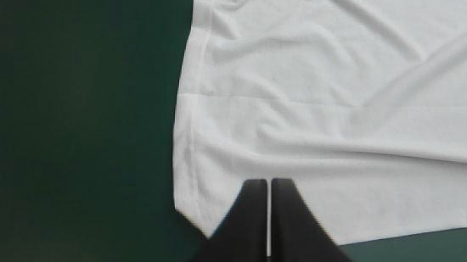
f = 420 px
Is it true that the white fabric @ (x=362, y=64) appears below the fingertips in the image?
no

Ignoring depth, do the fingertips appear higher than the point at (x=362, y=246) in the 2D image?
yes

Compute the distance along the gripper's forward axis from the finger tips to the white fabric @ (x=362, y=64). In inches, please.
12.7 inches

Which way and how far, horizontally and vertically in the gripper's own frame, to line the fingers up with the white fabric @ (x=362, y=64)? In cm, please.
10.0 centimeters to the right; 5.0 centimeters down

